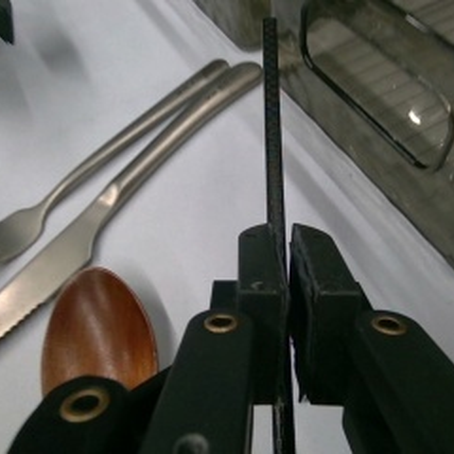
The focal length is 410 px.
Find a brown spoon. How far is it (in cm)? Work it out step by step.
Position in the image: (99, 345)
Edge pixels: (48, 332), (149, 325)
Size in pixels = sqrt((149 - 48)^2 + (332 - 325)^2) = 101 px
Actual size ≈ 3.7 cm
Distance from the camera = focal length * actual size / size in pixels = 410 * 3.7 / 101 = 15.0 cm
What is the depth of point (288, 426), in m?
0.08
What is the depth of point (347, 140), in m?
0.18
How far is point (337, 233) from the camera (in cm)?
17.2
